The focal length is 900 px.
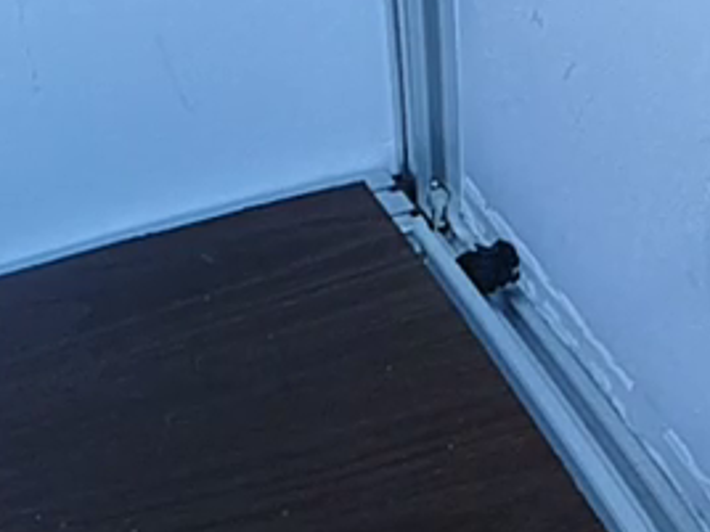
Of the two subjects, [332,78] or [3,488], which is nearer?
[3,488]

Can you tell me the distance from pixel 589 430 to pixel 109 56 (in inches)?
12.08

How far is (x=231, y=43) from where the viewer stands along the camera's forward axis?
480 mm

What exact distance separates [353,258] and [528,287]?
0.319 feet

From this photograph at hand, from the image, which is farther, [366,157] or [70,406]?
[366,157]

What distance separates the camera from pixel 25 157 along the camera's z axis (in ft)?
1.545

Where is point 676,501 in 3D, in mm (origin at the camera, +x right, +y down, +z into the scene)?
(136, 94, 351)

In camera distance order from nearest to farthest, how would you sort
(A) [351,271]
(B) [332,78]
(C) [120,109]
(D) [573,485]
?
(D) [573,485] → (A) [351,271] → (C) [120,109] → (B) [332,78]

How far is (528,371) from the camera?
385 millimetres

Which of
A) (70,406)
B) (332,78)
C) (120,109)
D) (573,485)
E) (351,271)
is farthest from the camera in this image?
(332,78)

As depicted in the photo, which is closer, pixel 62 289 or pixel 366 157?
pixel 62 289

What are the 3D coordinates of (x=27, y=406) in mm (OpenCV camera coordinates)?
(-144, 61, 375)

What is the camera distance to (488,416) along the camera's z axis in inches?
13.94

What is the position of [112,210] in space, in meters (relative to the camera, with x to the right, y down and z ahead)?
(-0.138, -0.033, 0.505)

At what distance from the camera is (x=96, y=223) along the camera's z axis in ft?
1.659

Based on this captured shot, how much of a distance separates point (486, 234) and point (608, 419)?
14.5 centimetres

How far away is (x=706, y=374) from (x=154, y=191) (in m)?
0.317

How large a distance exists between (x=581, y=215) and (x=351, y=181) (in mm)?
165

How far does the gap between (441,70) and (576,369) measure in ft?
0.624

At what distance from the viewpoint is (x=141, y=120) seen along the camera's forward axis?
1.589 ft

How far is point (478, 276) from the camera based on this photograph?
48.2cm

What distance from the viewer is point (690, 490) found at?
0.351m

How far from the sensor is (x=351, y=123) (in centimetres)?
53.0
